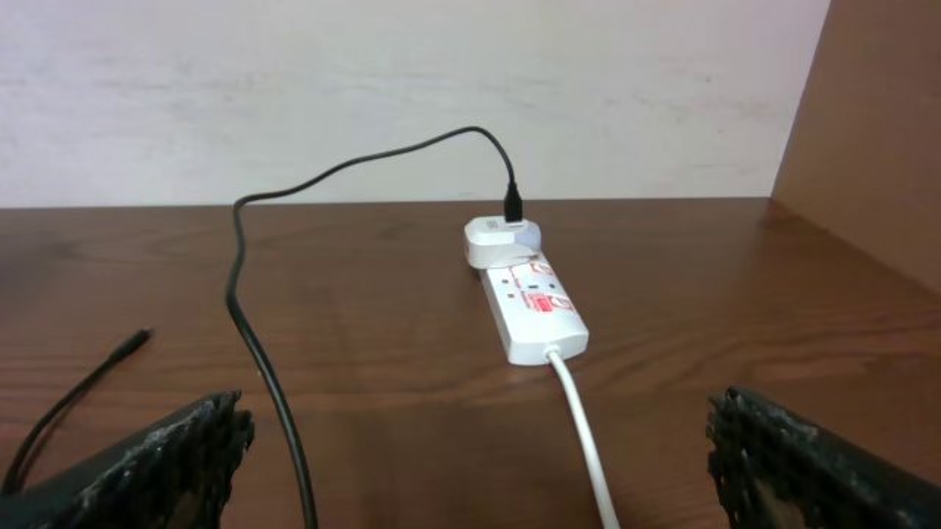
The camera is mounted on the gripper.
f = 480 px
Give the distance from the end effector fingertips to the white adapter at [540, 324]. -> Around 26.6 centimeters
